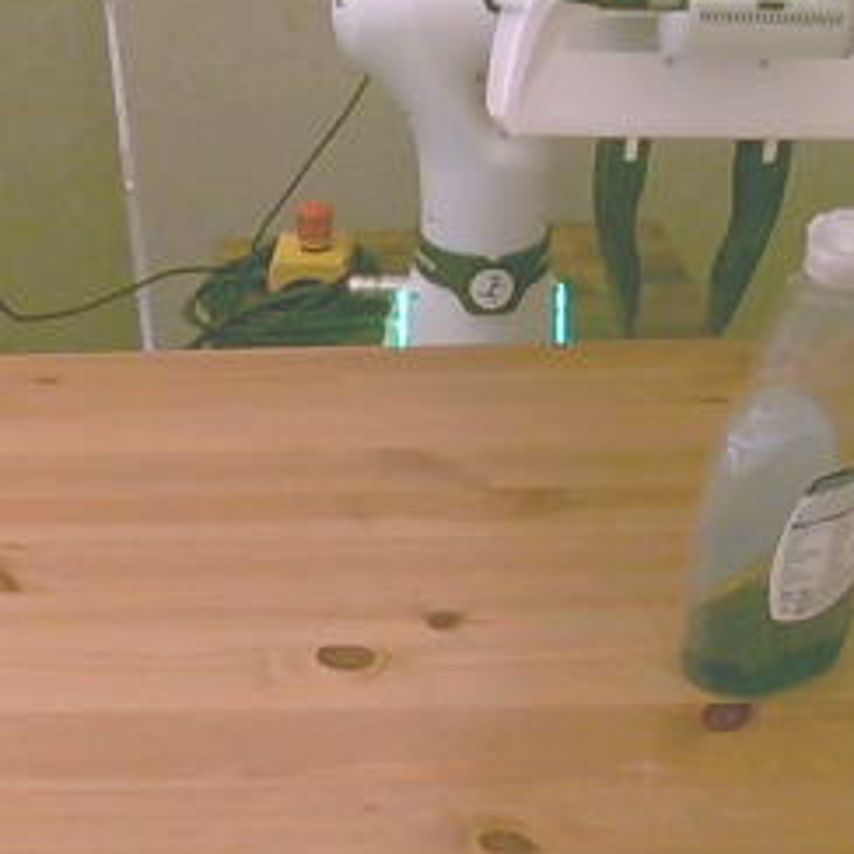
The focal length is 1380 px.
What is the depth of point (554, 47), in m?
0.624
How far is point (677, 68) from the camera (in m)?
0.631
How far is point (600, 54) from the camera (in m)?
0.627
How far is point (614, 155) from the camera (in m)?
0.651
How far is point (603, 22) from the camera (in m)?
0.624
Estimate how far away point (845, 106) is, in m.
0.642
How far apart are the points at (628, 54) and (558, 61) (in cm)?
3.2
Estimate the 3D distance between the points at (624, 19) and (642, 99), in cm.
3.7
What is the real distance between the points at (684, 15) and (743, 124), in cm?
5.8
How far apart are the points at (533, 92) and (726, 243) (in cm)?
13.3
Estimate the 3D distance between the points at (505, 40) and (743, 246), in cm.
15.7
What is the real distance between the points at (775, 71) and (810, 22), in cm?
2.6
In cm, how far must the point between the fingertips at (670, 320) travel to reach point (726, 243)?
4.6
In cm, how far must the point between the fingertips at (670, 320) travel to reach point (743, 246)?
5.0
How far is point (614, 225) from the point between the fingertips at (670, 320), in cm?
6.4
